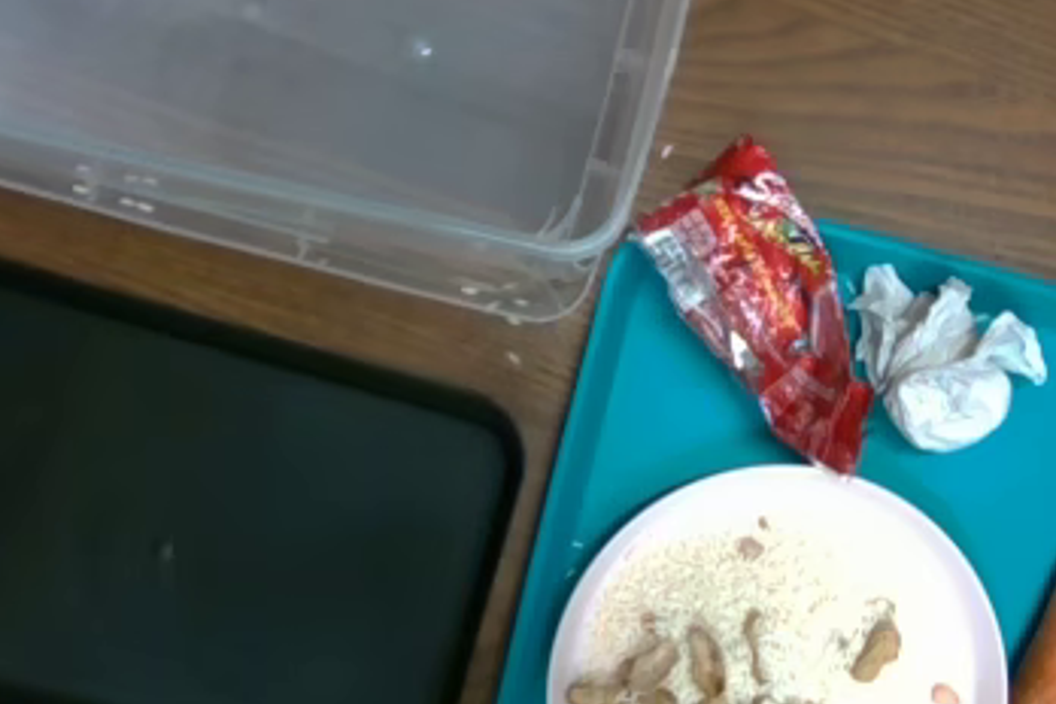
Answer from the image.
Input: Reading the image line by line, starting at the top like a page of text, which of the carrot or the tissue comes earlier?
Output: The tissue.
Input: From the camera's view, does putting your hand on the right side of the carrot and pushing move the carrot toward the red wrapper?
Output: Yes.
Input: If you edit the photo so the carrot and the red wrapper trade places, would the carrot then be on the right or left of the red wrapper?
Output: Left.
